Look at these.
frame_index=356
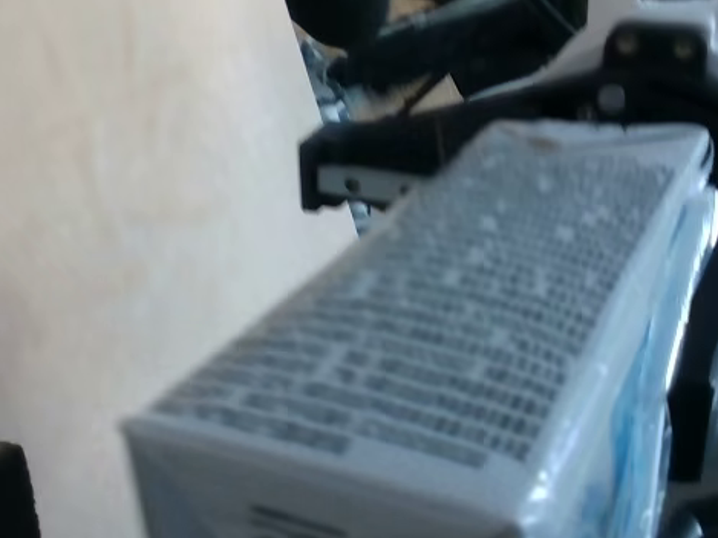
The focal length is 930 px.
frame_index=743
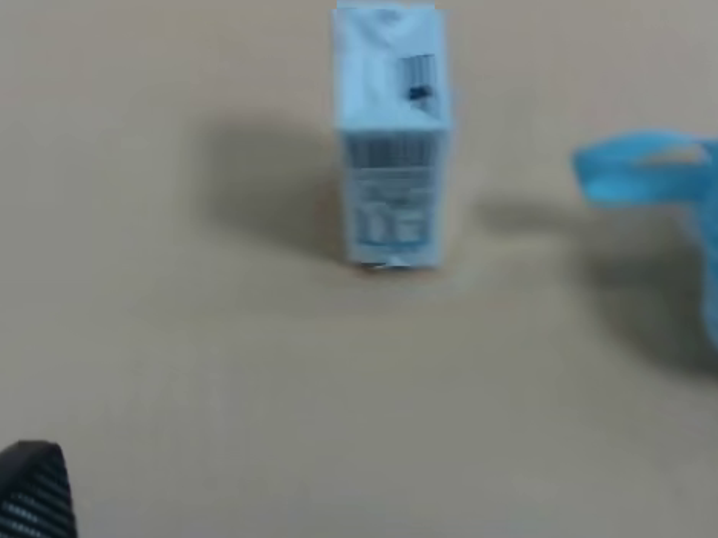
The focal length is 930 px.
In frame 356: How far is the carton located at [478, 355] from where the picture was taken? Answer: ~3.5in
